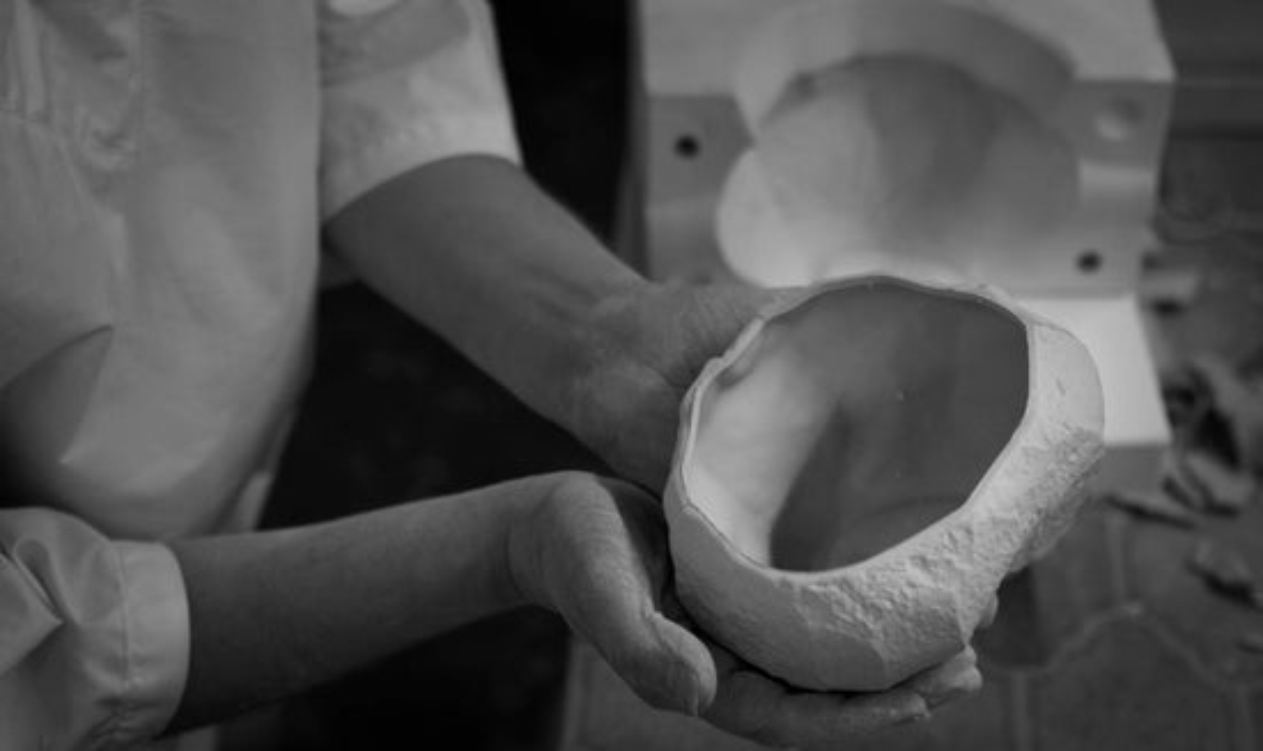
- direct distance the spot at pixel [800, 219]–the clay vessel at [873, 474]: 36.2 centimeters.
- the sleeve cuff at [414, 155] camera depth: 115.2 centimeters.
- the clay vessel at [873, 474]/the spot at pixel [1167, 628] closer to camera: The clay vessel at [873, 474].
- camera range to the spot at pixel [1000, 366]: 105.8 centimeters.
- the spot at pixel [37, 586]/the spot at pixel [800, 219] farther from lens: The spot at pixel [800, 219].
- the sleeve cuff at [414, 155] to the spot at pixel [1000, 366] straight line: 28.5 centimeters.
